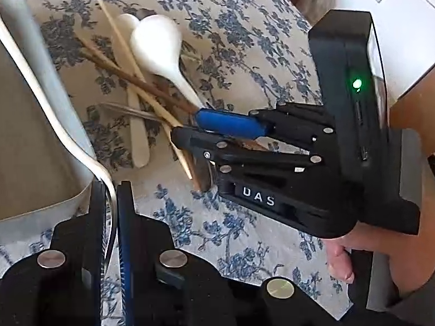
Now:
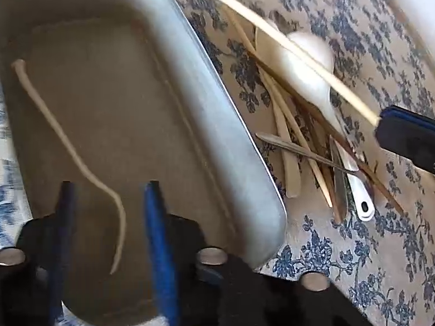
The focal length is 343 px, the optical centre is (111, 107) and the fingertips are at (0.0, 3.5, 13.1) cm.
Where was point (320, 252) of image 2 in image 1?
[177, 220]
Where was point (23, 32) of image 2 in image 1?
out of view
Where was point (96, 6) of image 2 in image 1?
out of view
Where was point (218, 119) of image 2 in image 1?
[50, 95]
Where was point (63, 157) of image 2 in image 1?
out of view
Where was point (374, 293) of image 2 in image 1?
[254, 268]
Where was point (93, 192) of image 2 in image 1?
out of view
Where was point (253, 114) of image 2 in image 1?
[108, 95]
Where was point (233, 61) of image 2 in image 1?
[95, 52]
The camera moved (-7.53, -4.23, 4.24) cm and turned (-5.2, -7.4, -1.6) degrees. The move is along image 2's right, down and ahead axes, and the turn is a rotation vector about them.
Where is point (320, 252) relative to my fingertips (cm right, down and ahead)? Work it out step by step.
Match in image 1: (177, 220)
Lens distortion: too large to triangulate
Depth ≈ 20.2 cm
Right of the camera ≈ 15.5 cm
Down from the camera ≈ 10.7 cm
Offset = (right, down, depth) - fingertips = (15.5, 10.7, 20.2) - (0.0, 3.5, 13.1) = (15.5, 7.2, 7.1) cm
Would closing now pinch that exact spot? no
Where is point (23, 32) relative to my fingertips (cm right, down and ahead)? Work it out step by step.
Match in image 1: out of view, so can't triangulate
Depth ≈ 24.1 cm
Right of the camera ≈ -6.4 cm
Down from the camera ≈ -5.5 cm
Offset = (right, down, depth) - fingertips = (-6.4, -5.5, 24.1) - (0.0, 3.5, 13.1) = (-6.4, -9.0, 11.0) cm
Would closing now pinch that exact spot? no
